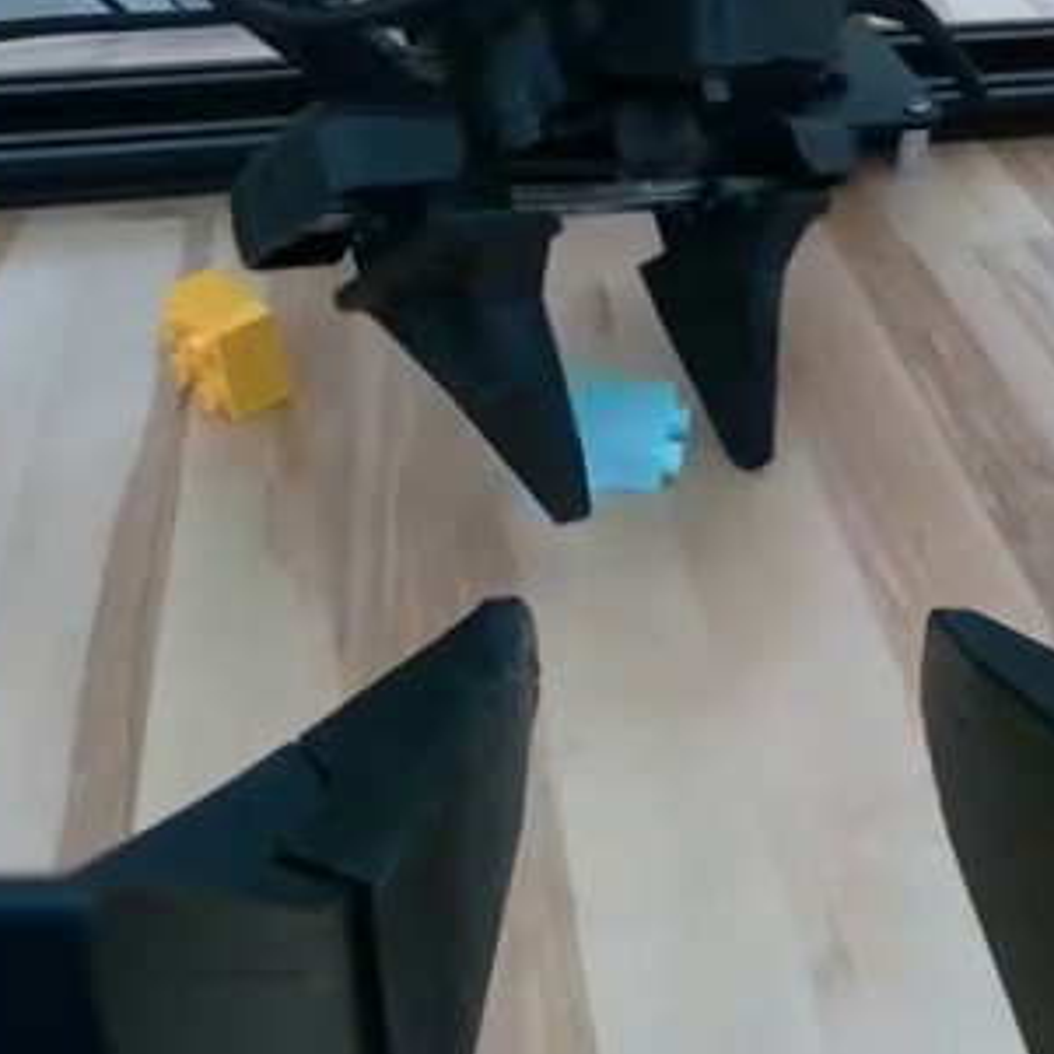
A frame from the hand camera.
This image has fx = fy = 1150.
Does the yellow block at x=222, y=334 measure less than 2 in from side to side?
Answer: yes
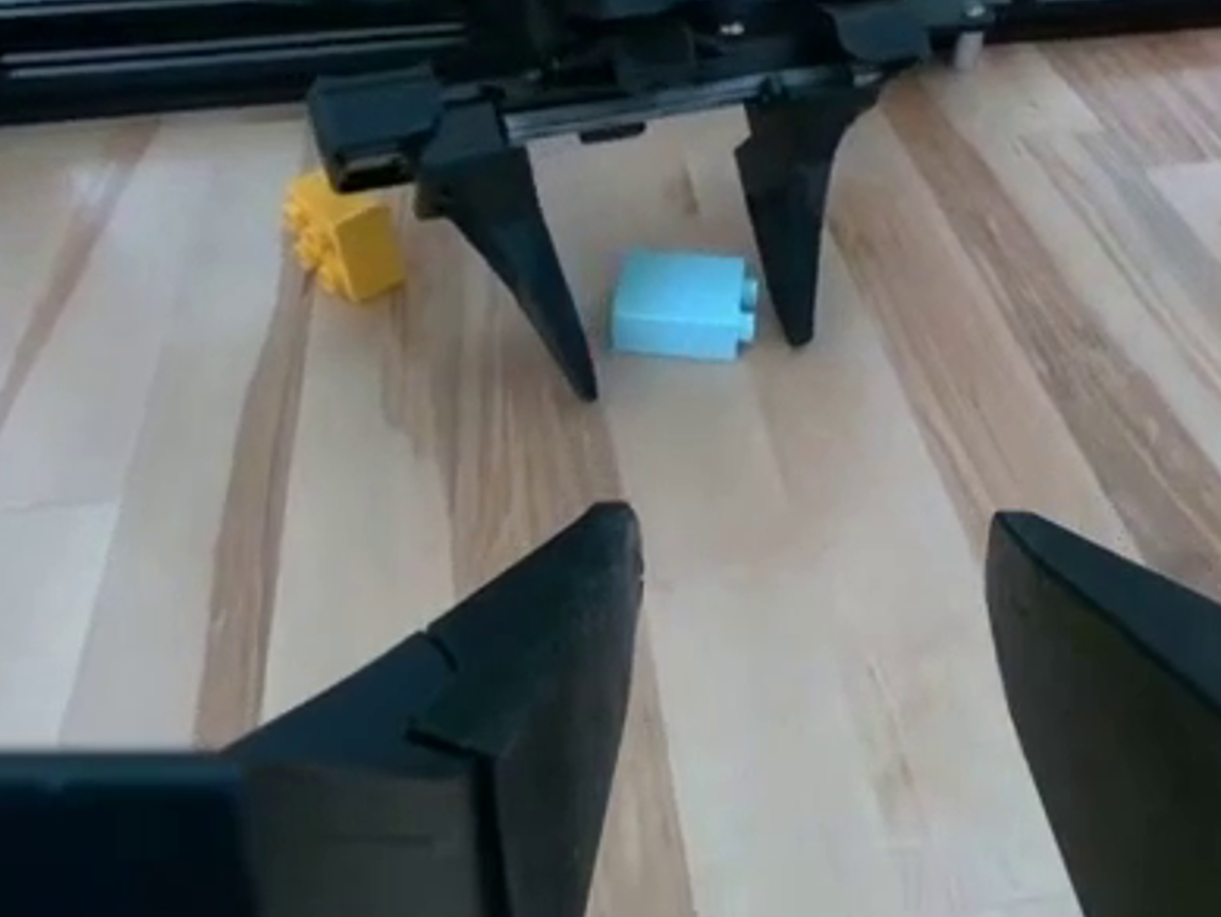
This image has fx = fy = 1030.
Does the light-blue block at x=688, y=293 measure less than 4 in from side to side?
Answer: yes
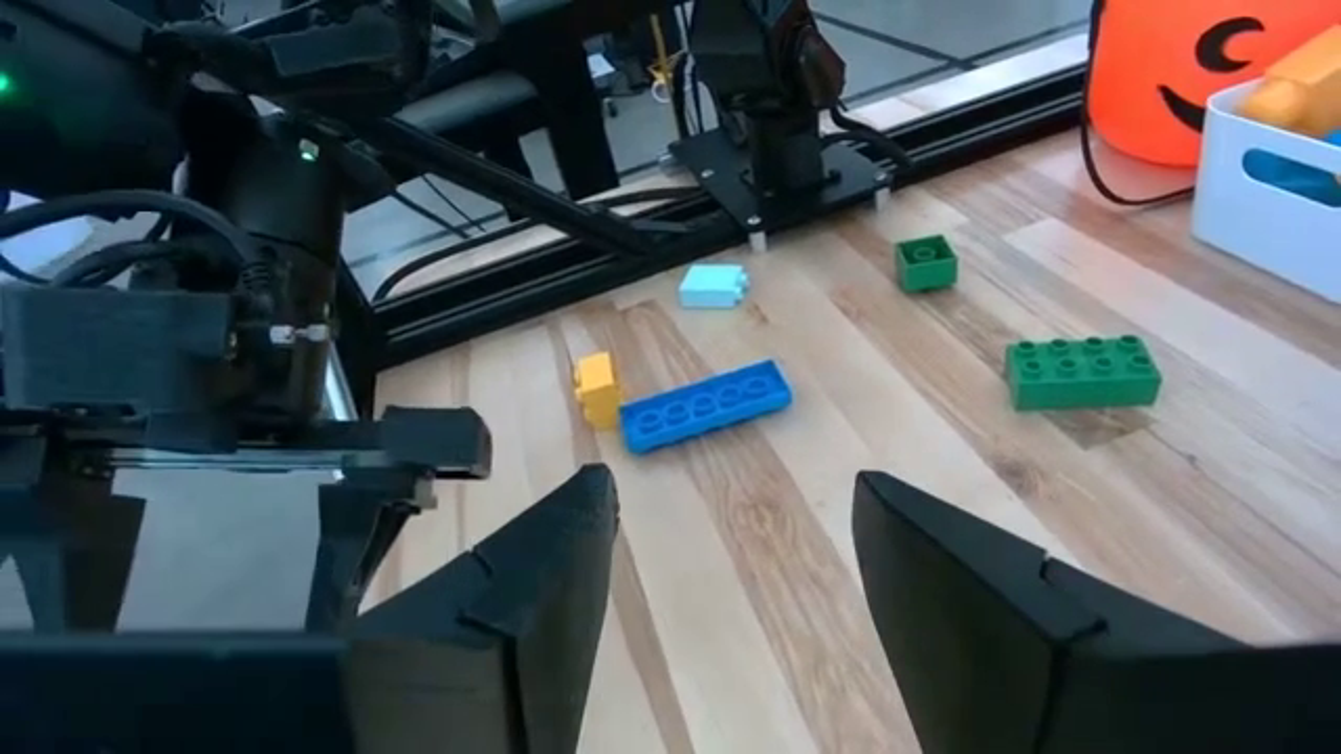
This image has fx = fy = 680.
Does the green block at x=1096, y=373 measure less than 1 in from side to side?
Answer: no
